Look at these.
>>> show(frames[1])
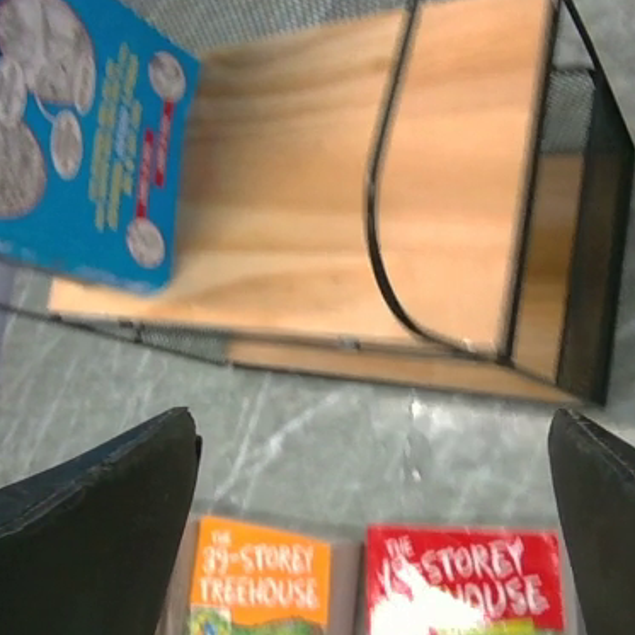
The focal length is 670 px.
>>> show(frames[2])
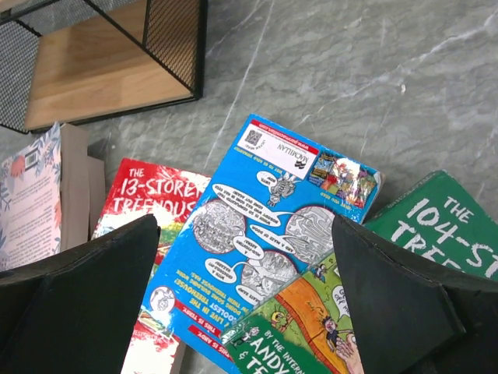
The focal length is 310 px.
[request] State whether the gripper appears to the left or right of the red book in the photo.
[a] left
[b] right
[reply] b
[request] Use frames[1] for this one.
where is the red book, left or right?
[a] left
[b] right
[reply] b
